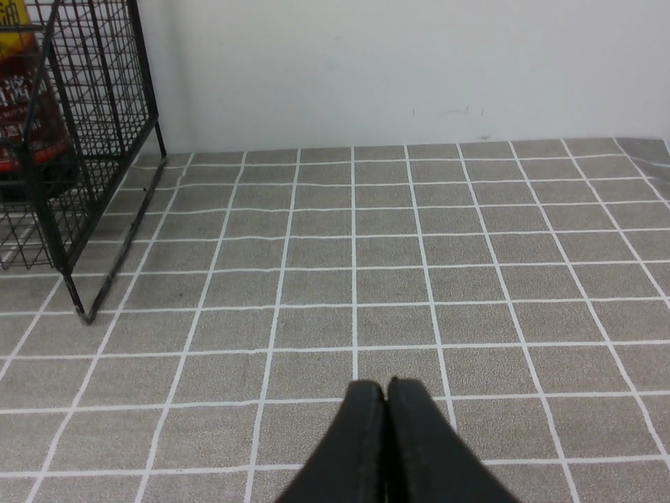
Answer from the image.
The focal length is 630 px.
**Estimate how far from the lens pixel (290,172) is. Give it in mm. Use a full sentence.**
Pixel (290,172) sits 555 mm from the camera.

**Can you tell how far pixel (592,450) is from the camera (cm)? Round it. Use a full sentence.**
Pixel (592,450) appears at a camera distance of 30 cm.

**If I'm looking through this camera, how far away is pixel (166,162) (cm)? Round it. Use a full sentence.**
The z-distance from the camera to pixel (166,162) is 58 cm.

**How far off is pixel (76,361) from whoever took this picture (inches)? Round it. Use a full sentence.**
From the lens, pixel (76,361) is about 15 in away.

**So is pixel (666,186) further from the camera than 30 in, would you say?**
no

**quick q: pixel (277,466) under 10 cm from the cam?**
no

